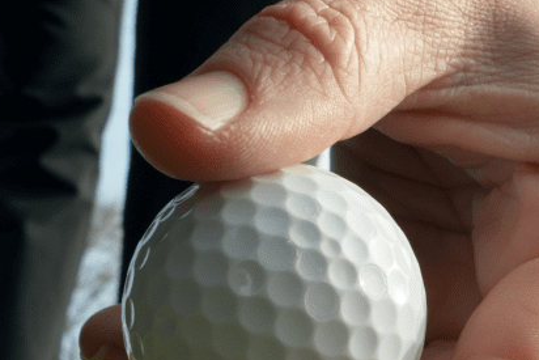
**What's the range from the camera to the golf ball seen at (274, 312)? Round it.**
The camera sees the golf ball seen at (274, 312) at a depth of 13 centimetres.

